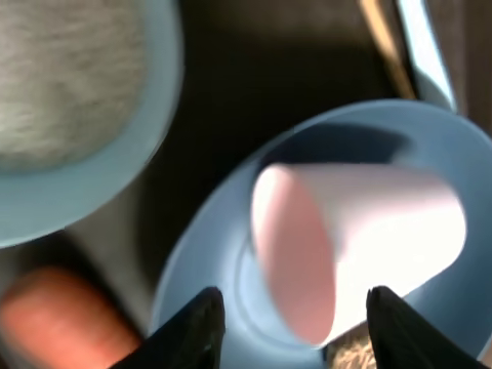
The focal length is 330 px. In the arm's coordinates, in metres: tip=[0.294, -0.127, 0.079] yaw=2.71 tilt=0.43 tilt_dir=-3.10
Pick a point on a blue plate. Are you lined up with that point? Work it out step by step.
Blue plate: pixel (400, 132)
Spot straight below the gripper: (238, 219)
Offset right in the picture: about 0.082 m
Offset up in the picture: about 0.040 m
Picture right, in the arm's axes = (cos(yaw), sin(yaw)) = (cos(2.71), sin(2.71)) = (-0.908, 0.418)
Picture up, in the arm's axes = (-sin(yaw), cos(yaw)) = (-0.418, -0.908)
Move = offset right * picture right + offset up * picture up = 0.082 * (-0.908, 0.418) + 0.040 * (-0.418, -0.908) = (-0.091, -0.002) m
Target = tip + move = (0.294, -0.127) + (-0.091, -0.002) = (0.203, -0.129) m
Length of the move = sqrt((-0.091)^2 + (-0.002)^2) = 0.091 m
Lined up (within 0.02 m)? 0.091 >= 0.02, so no
